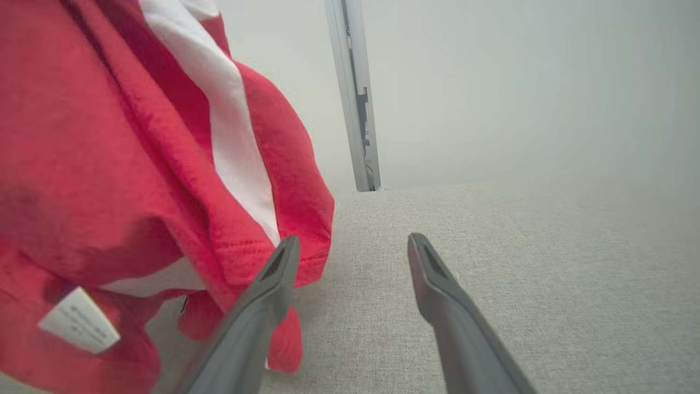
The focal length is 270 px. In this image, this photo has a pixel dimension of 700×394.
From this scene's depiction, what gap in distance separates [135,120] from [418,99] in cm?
61.3

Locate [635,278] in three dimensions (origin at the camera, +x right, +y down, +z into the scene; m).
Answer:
(0.230, 0.048, 0.208)

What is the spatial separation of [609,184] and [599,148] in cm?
37.6

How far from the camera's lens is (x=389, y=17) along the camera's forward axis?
552mm

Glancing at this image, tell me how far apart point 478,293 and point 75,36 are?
281mm

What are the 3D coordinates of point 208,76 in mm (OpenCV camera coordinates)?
(-66, -67, 125)

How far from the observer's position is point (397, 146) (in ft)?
2.251

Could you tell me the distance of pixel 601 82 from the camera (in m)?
0.552

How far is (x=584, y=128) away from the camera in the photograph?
60.1 cm

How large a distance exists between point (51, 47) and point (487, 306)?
28.5 centimetres

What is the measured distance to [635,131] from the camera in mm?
588

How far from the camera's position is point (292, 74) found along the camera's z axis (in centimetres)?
62.8

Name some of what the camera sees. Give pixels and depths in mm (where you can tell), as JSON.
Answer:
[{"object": "garment", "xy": [137, 180]}, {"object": "light metal post", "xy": [352, 98], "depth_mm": 645}]

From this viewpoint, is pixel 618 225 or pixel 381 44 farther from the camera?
pixel 381 44

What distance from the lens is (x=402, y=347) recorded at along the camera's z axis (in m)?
0.191

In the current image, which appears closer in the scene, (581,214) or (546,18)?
(581,214)

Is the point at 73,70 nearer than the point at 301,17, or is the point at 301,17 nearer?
the point at 73,70

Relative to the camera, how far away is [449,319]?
0.069m
